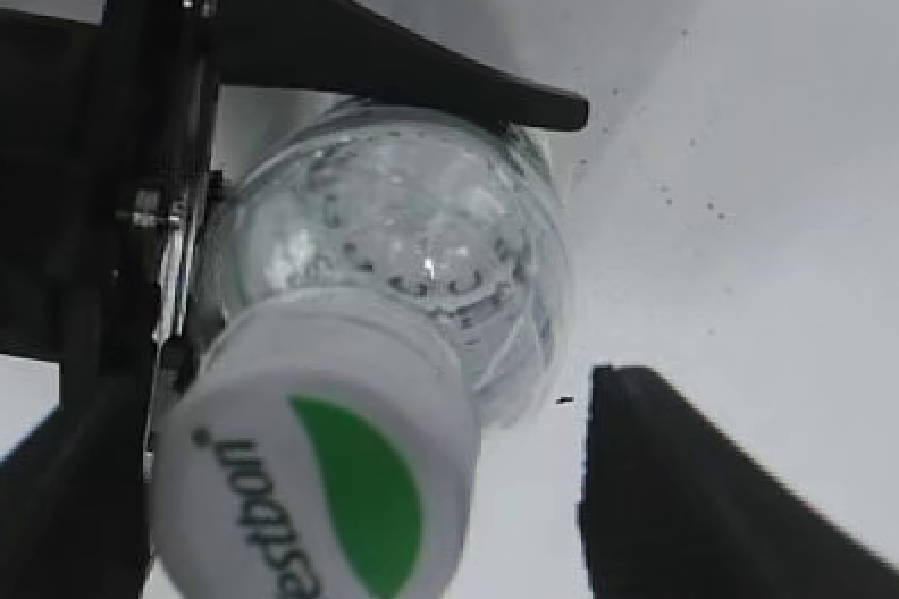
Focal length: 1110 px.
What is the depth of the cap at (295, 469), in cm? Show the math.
Actual span ~ 3.2 cm
Opposite edges: (154, 448), (471, 497)
Span in pixels = sqrt((471 - 154)**2 + (497 - 448)**2) = 321 px
Distance from the camera = focal length * actual span / span in pixels = 1110 * 3.2 / 321 = 11.1 cm
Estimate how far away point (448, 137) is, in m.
0.186
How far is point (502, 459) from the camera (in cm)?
29.4
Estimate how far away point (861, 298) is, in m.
0.270
